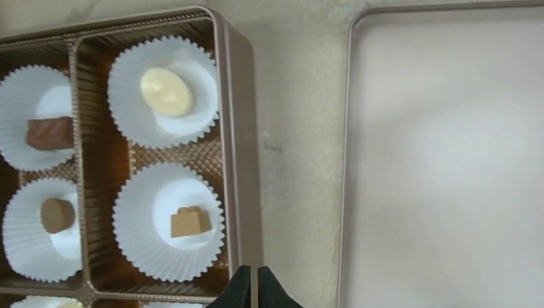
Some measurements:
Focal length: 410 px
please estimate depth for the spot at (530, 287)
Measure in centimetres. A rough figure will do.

It's about 23 centimetres away.

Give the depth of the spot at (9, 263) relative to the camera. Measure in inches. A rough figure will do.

About 11 inches from the camera.

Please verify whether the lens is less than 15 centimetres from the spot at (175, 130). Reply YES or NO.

NO

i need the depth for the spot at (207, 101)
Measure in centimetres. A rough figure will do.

That's 26 centimetres.

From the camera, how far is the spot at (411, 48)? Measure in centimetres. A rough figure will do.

25 centimetres, roughly.

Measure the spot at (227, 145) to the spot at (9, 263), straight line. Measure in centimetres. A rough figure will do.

Estimated: 19 centimetres.

